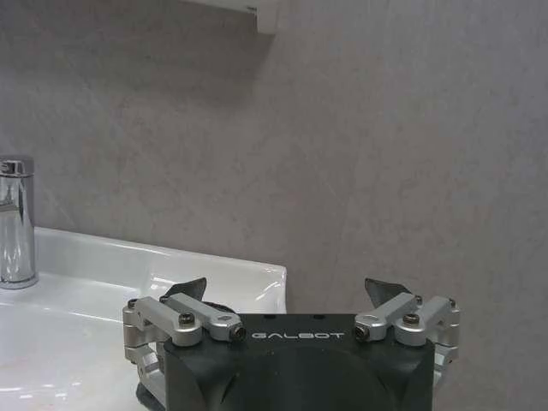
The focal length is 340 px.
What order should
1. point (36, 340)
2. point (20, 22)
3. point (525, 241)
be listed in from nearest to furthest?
point (36, 340) < point (20, 22) < point (525, 241)

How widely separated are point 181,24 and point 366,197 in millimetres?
401

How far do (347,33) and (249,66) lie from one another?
159mm

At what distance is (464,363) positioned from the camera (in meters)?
0.62

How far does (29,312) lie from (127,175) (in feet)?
0.78

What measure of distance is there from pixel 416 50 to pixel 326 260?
370mm

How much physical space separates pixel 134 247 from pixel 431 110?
53.4 cm

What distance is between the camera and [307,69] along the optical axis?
524 millimetres

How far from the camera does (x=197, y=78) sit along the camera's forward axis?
522 mm

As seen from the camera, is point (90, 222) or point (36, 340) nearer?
point (36, 340)

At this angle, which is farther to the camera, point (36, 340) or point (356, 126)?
point (356, 126)

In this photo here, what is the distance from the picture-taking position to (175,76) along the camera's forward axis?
1.709ft

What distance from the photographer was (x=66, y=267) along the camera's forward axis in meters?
0.54

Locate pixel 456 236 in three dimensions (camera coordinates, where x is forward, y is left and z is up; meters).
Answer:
(0.580, -0.326, -0.050)

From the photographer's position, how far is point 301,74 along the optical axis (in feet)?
1.72

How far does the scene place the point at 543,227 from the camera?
22.78 inches

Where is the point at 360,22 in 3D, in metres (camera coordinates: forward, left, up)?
(0.513, -0.140, 0.287)

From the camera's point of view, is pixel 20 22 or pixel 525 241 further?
pixel 525 241

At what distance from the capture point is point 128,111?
529 mm

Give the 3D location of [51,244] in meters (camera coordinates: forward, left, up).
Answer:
(0.538, 0.353, -0.059)

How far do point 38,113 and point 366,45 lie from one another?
1.727 ft

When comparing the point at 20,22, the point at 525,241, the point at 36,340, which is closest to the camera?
the point at 36,340

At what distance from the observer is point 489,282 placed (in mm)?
596
